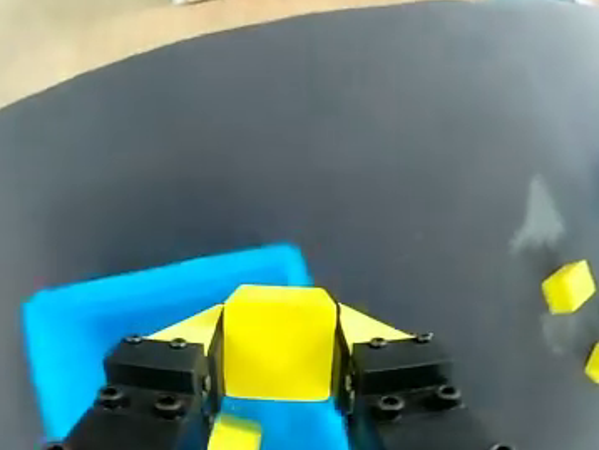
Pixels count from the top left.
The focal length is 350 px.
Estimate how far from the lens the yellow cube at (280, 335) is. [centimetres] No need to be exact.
11

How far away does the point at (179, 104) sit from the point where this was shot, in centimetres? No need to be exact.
27

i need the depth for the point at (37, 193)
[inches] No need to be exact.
10

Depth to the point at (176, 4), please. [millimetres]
1211

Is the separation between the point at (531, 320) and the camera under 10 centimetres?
nope

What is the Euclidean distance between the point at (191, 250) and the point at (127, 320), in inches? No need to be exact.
3

